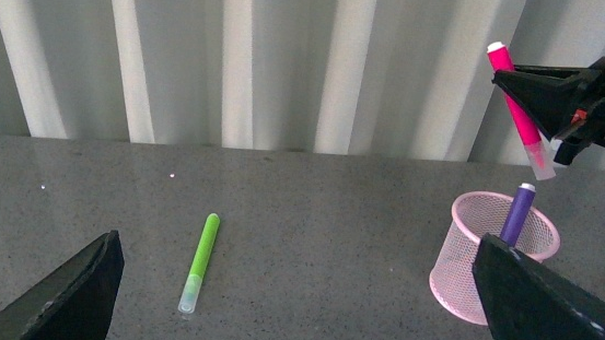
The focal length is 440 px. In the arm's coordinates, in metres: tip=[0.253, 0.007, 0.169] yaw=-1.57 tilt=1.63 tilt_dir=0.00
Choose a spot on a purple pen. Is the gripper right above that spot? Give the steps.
Purple pen: pixel (523, 199)
Spot straight below the gripper: below the image
Gap right in the image: about 0.246 m
Gap up in the image: about 0.258 m
Image right, in the arm's axes = (cos(yaw), sin(yaw)) = (cos(-1.57), sin(-1.57)) = (0.001, -1.000)
Image up, in the arm's axes = (-sin(yaw), cos(yaw)) = (1.000, 0.001)
Move = gap right * image right + gap up * image up = 0.246 * (0.001, -1.000) + 0.258 * (1.000, 0.001) = (0.258, -0.246) m
New position = tip + move = (0.253, 0.007) + (0.258, -0.246) = (0.511, -0.239) m
Distance to move = sqrt(0.258^2 + (-0.246)^2) = 0.356 m
Lined up (within 0.02 m)? 0.356 >= 0.02, so no
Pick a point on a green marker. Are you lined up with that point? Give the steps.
Green marker: pixel (187, 303)
Spot straight below the gripper: below the image
Gap right in the image: about -0.065 m
Gap up in the image: about 0.231 m
Image right, in the arm's axes = (cos(yaw), sin(yaw)) = (cos(-1.57), sin(-1.57)) = (0.001, -1.000)
Image up, in the arm's axes = (-sin(yaw), cos(yaw)) = (1.000, 0.001)
Move = gap right * image right + gap up * image up = -0.065 * (0.001, -1.000) + 0.231 * (1.000, 0.001) = (0.231, 0.065) m
New position = tip + move = (0.253, 0.007) + (0.231, 0.065) = (0.484, 0.072) m
Distance to move = sqrt(0.231^2 + 0.065^2) = 0.240 m
Lined up (within 0.02 m)? 0.240 >= 0.02, so no
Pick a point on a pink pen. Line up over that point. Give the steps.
Pink pen: pixel (540, 161)
Spot straight below the gripper: below the image
Gap right in the image: about 0.223 m
Gap up in the image: about 0.224 m
Image right, in the arm's axes = (cos(yaw), sin(yaw)) = (cos(-1.57), sin(-1.57)) = (0.001, -1.000)
Image up, in the arm's axes = (-sin(yaw), cos(yaw)) = (1.000, 0.001)
Move = gap right * image right + gap up * image up = 0.223 * (0.001, -1.000) + 0.224 * (1.000, 0.001) = (0.224, -0.223) m
New position = tip + move = (0.253, 0.007) + (0.224, -0.223) = (0.477, -0.216) m
Distance to move = sqrt(0.224^2 + (-0.223)^2) = 0.316 m
Lined up before moving (within 0.02 m)? 0.316 >= 0.02, so no
